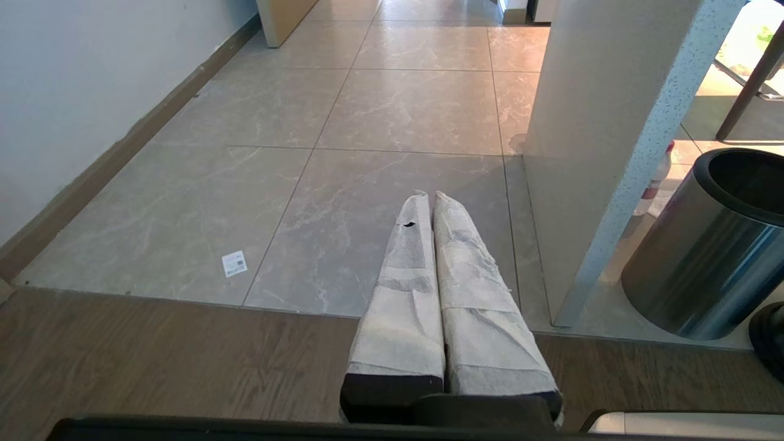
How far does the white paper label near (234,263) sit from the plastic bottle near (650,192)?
I get 1.034 m.
